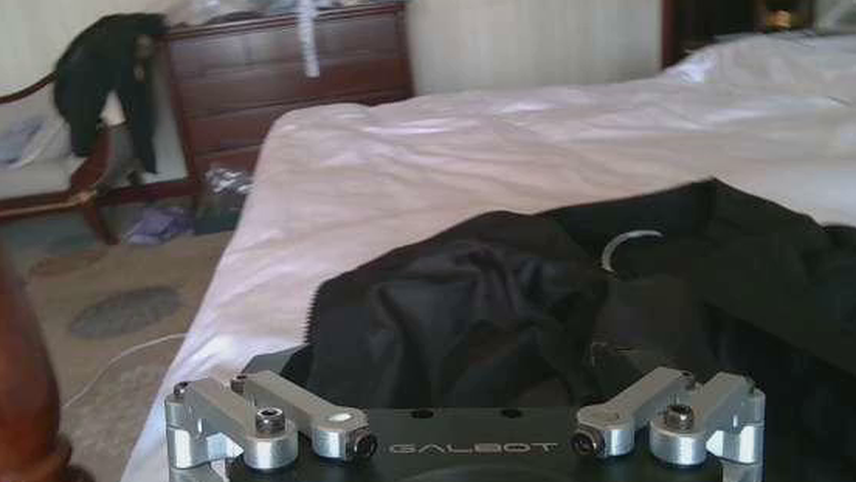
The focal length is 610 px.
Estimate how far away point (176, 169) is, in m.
3.236
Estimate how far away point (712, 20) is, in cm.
358.5
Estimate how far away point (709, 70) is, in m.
1.610
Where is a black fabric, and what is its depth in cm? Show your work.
Position in the image: (106, 59)
Opposite edges: (54, 87), (150, 92)
Span in the image = √((150 - 54)² + (92 - 87)²) = 96 px
Physical span ≈ 39.5 cm
Distance from the camera = focal length × physical span / span in the image = 610 × 39.5 / 96 = 251.0 cm
